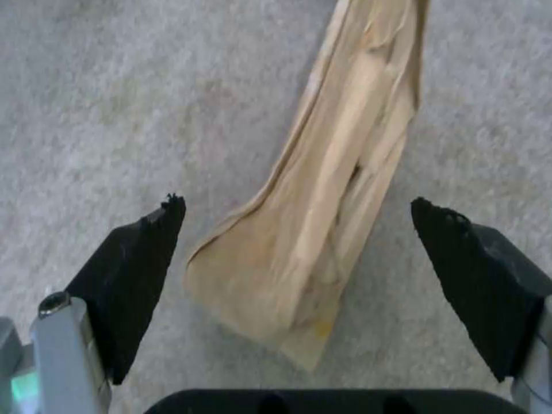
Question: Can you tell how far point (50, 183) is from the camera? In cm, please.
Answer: About 21.6 centimetres.

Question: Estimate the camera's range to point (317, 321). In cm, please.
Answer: I'd estimate 16.1 centimetres.

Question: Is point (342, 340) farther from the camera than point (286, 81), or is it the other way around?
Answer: Point (286, 81) is more distant.

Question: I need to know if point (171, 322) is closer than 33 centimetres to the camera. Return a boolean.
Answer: True

